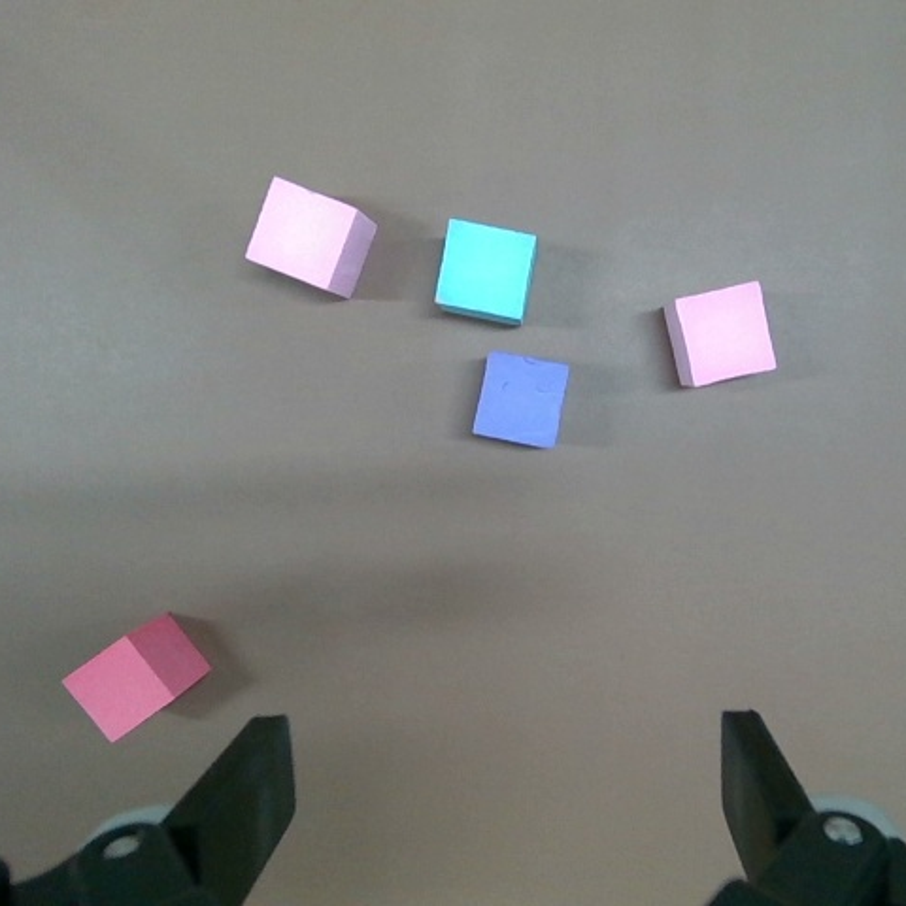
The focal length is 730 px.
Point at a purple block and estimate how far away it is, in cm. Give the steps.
Location: (521, 397)
Edges: (513, 443), (530, 358)
Span in pixels = √((530 − 513)² + (443 − 358)²) = 87 px
Actual span ≈ 6.1 cm
Depth = focal length × actual span ÷ span in pixels = 730 × 6.1 ÷ 87 = 51.2 cm
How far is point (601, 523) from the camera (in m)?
0.578
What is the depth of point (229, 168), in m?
0.554
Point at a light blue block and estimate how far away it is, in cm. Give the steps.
Location: (487, 263)
Edges: (478, 316), (494, 227)
Span in pixels = √((494 − 478)² + (316 − 227)²) = 90 px
Actual span ≈ 6.2 cm
Depth = focal length × actual span ÷ span in pixels = 730 × 6.2 ÷ 90 = 50.3 cm
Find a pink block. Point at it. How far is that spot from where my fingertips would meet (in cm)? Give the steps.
Where the fingertips would meet: at (509, 721), depth ≈ 16.4 cm
Pink block: at (312, 236), depth ≈ 49.9 cm
Ahead = object depth − fingertip depth = 49.9 − 16.4 = 33.5 cm
Right of the fingertips ≈ -15.7 cm
Down from the fingertips ≈ -21.0 cm
Total distance = √(ahead² + right² + down²) = √(33.5² + (-15.7)² + (-21.0)²) = 42.5 cm
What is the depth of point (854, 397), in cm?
56.8
